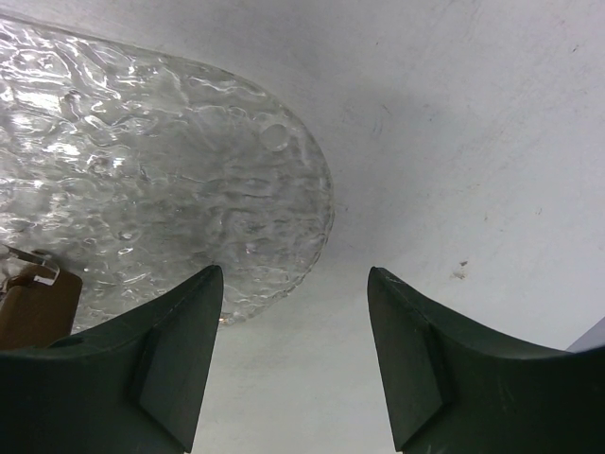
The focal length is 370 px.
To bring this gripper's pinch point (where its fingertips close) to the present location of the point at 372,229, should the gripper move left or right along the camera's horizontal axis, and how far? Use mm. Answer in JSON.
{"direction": "right", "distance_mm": 34}

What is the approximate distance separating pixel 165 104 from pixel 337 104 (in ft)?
0.177

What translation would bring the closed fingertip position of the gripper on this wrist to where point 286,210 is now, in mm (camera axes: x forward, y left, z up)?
(-6, 2, 25)

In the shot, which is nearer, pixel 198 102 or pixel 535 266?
pixel 198 102

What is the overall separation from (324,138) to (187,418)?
0.319 ft

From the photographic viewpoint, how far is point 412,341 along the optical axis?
0.090 m

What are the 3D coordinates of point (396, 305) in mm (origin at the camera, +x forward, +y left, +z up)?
(104, -27, -22)

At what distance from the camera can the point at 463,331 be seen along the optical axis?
0.080m

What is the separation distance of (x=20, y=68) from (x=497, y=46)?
5.64 inches

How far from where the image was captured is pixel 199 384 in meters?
0.117

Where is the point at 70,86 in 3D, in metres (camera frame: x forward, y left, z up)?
(0.098, 0.062, 0.037)

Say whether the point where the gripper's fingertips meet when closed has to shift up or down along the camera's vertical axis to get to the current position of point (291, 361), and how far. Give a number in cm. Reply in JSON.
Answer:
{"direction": "down", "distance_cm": 5.8}

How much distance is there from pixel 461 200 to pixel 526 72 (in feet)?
0.184

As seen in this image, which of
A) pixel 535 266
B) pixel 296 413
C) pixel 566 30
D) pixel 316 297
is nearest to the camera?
pixel 566 30

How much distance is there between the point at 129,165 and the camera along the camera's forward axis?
0.116 metres

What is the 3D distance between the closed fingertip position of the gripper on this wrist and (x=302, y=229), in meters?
0.018

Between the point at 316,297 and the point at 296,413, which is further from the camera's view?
the point at 296,413

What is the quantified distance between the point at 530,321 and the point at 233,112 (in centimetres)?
25.3

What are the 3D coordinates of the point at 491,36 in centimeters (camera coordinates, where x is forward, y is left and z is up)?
(12.2, -6.3, 6.3)

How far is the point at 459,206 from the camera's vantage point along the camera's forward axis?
168 mm

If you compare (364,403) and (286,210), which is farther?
(364,403)

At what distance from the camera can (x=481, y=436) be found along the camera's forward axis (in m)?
0.062

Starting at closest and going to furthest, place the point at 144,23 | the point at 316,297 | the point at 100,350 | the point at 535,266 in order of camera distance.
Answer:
the point at 100,350 < the point at 144,23 < the point at 316,297 < the point at 535,266

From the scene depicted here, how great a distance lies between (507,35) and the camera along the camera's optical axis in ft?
0.405

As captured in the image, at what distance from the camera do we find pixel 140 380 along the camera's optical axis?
0.074m

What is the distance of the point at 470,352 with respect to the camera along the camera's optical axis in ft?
0.201

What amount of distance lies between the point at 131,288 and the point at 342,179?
92 millimetres
